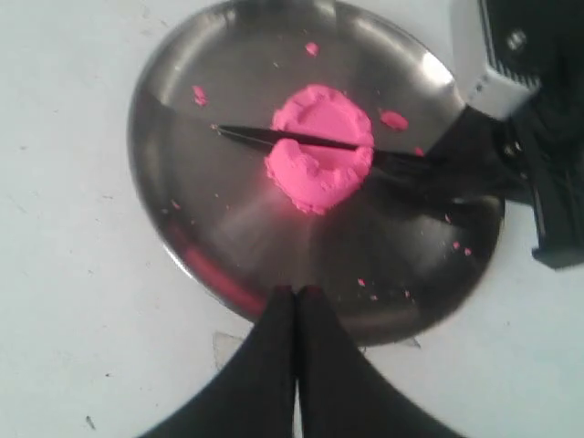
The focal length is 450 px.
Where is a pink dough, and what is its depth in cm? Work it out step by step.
Location: (319, 177)
Edge pixels: (279, 186), (358, 108)
Apparent size = √((358 - 279)² + (186 - 108)²) = 111 px
Physical size ≈ 7.1 cm
Depth = focal length · physical size / apparent size = 450 · 7.1 / 111 = 28.8 cm
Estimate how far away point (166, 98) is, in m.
0.301
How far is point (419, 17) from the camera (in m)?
0.401
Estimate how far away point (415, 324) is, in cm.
27.0
